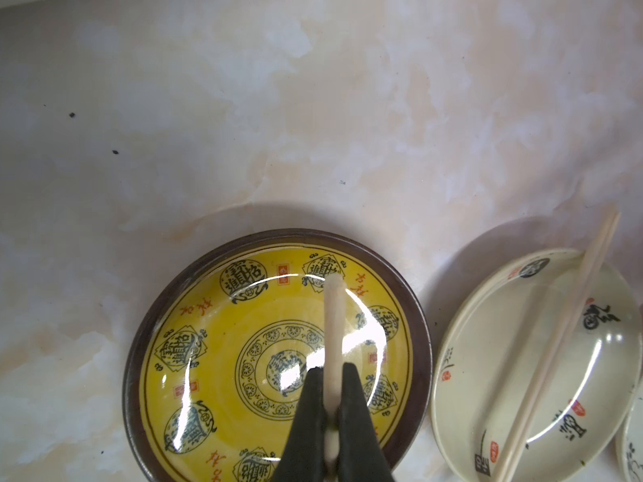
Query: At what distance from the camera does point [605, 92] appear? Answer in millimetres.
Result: Approximately 161 mm
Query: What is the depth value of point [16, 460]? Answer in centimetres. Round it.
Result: Approximately 14 cm
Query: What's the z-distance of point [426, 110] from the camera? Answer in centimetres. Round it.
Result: Approximately 14 cm
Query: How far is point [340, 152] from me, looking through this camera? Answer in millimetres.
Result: Approximately 140 mm
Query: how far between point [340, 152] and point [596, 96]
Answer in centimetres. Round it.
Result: Approximately 17 cm
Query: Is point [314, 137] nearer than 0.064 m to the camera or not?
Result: Nope
